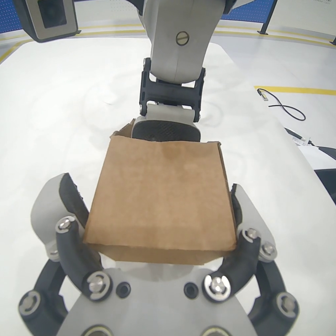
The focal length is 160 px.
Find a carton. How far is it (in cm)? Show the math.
Location: (162, 192)
Endpoints: (94, 196), (231, 205)
Span in the image = sqrt((231 - 94)**2 + (205 - 196)**2) = 137 px
True span ~ 8.0 cm
Depth = focal length * true span / span in the image = 160 * 8.0 / 137 = 9.3 cm
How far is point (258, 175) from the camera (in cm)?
20.9
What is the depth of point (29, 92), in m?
0.286
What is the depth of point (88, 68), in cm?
34.5
